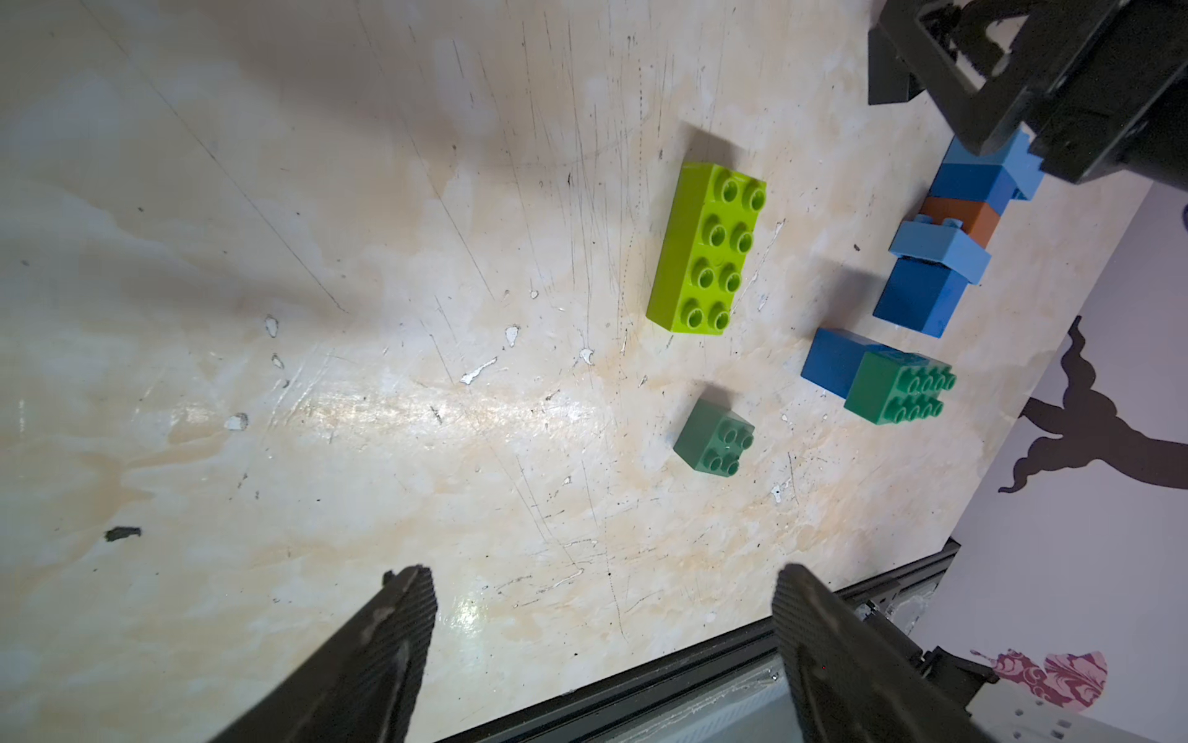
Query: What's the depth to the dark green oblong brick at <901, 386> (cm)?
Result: 21.0 centimetres.
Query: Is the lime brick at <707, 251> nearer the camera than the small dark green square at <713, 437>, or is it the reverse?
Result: The lime brick.
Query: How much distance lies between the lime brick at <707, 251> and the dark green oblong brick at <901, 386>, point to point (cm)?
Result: 12.7 centimetres.
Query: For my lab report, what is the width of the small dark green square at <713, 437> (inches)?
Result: 1.4 inches.
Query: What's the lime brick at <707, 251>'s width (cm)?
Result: 3.6 centimetres.
